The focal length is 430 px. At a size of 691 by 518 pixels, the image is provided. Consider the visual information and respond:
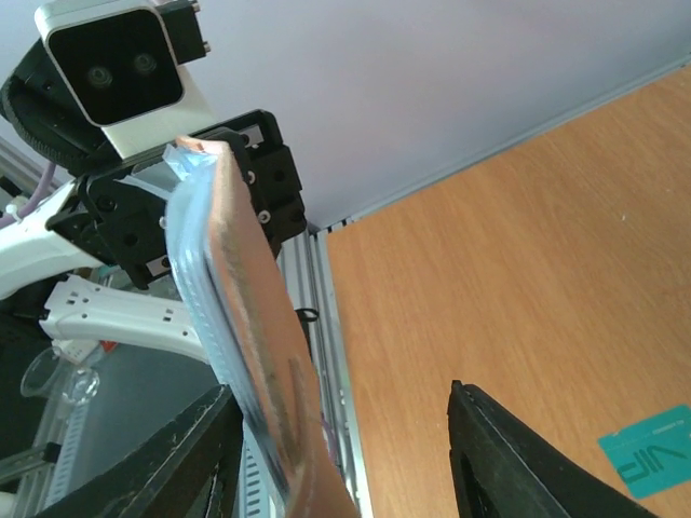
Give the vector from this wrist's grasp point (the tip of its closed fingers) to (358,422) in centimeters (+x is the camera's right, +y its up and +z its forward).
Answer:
(2.0, -17.1, 42.5)

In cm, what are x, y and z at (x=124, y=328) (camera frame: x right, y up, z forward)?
(-23.7, -7.9, 45.9)

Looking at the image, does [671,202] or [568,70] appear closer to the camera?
[671,202]

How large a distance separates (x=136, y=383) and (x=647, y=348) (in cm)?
74.8

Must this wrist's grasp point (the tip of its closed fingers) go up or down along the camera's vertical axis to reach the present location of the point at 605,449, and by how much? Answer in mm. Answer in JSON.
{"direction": "down", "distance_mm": 148}

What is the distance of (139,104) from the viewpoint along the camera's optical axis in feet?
0.594

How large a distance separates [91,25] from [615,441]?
1.628 feet

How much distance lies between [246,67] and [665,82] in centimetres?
59.9

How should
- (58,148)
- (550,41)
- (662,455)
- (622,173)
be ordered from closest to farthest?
(58,148) → (662,455) → (622,173) → (550,41)

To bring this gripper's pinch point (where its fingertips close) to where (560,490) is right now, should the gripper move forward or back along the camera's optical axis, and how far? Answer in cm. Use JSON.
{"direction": "back", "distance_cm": 4.1}

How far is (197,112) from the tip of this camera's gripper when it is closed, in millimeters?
166

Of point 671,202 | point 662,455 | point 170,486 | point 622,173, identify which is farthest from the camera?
point 622,173

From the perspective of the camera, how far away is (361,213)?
2.542 feet

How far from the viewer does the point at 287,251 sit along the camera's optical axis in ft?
2.504

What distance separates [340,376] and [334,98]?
0.404 metres

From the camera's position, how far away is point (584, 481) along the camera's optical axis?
5.6 centimetres

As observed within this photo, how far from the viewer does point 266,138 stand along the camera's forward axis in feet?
0.733

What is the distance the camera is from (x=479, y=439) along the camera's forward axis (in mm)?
76

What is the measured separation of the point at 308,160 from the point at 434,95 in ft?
0.740

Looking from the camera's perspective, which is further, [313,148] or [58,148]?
[313,148]

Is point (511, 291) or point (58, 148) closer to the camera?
point (58, 148)

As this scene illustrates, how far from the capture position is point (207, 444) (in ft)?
0.248

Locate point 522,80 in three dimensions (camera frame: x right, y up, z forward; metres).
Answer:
(0.280, 0.274, 0.658)

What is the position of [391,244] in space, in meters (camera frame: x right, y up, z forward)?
(0.076, 0.018, 0.665)

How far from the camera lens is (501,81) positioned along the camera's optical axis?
2.149ft

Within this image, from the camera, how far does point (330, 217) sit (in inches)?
31.75

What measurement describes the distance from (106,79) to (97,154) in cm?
10.1
